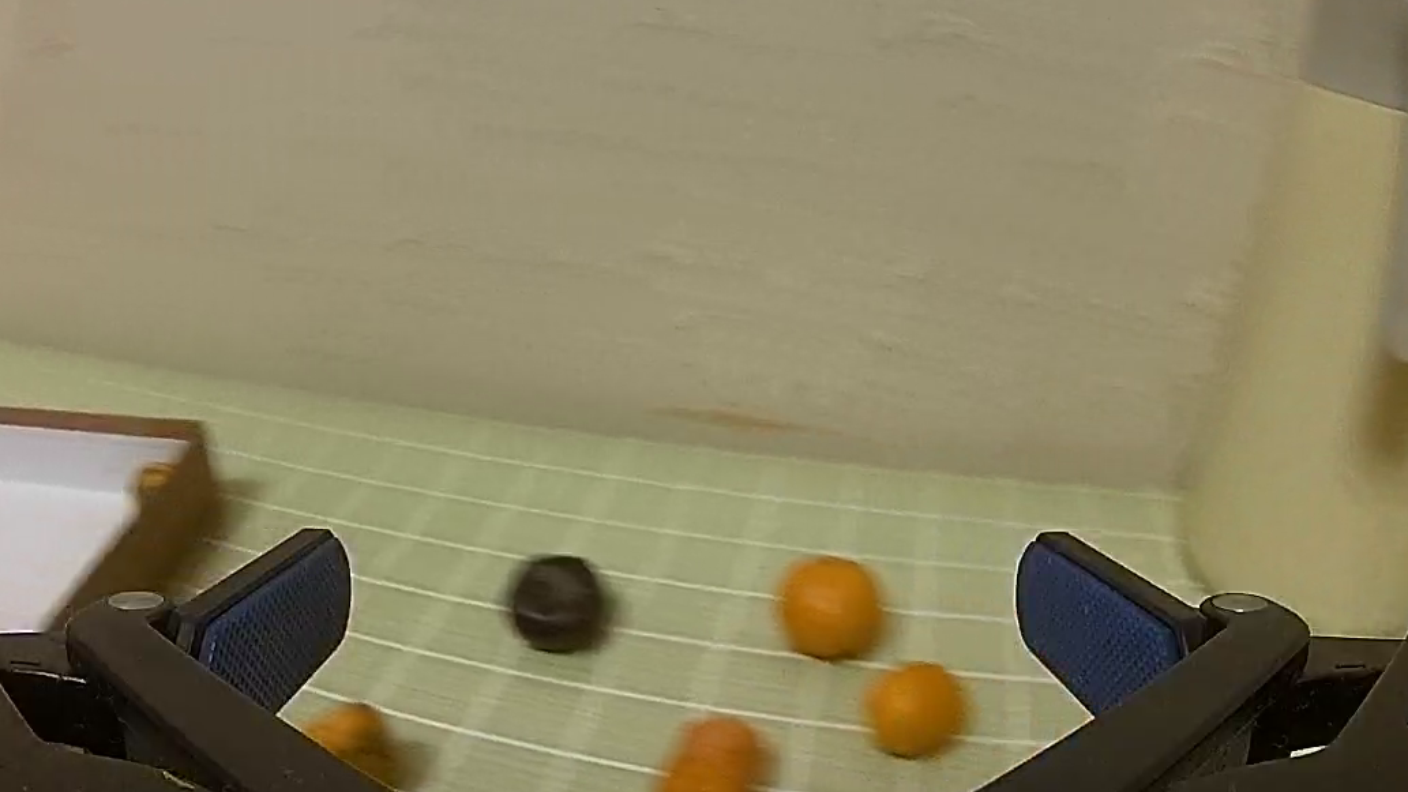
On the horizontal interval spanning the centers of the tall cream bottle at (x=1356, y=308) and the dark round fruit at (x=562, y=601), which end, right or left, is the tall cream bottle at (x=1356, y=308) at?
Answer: Right.
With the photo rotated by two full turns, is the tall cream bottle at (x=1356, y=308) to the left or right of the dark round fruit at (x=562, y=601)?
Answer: Right.
